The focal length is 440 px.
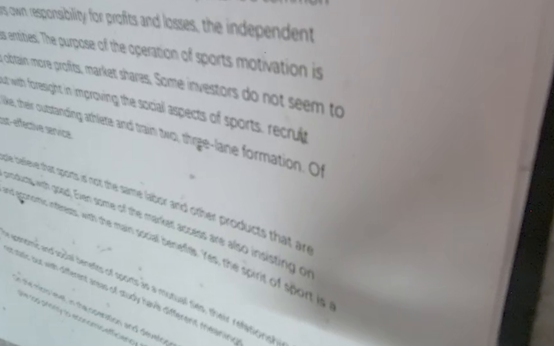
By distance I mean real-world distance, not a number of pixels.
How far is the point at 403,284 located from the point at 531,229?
3.0 cm

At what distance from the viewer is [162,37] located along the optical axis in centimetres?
10.1

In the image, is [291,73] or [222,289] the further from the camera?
[222,289]

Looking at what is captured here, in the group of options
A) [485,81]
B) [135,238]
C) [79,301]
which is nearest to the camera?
[485,81]

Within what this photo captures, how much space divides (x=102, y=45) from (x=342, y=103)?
0.064m

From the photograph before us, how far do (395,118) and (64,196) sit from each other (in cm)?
11.6

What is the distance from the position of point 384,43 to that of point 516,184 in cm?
3.3

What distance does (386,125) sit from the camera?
79mm

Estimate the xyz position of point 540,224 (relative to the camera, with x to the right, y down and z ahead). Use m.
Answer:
(0.047, 0.009, 0.070)

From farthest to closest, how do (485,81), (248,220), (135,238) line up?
(135,238), (248,220), (485,81)

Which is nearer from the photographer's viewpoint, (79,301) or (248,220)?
(248,220)

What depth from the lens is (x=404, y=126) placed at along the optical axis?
0.077 metres

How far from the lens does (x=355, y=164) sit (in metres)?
0.087

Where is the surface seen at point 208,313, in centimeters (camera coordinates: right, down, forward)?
(-1.9, 3.8, 13.3)

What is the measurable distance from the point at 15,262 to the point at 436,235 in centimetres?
17.3

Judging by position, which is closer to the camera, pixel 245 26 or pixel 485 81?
pixel 485 81

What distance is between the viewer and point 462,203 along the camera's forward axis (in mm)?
77

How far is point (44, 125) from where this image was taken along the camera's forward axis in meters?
0.142

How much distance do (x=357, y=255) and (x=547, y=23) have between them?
57mm

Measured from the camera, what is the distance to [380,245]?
9.1 centimetres

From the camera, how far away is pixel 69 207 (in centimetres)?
15.3

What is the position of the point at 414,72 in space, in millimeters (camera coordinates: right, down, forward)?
(24, -17, 73)

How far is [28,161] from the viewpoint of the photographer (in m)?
0.155
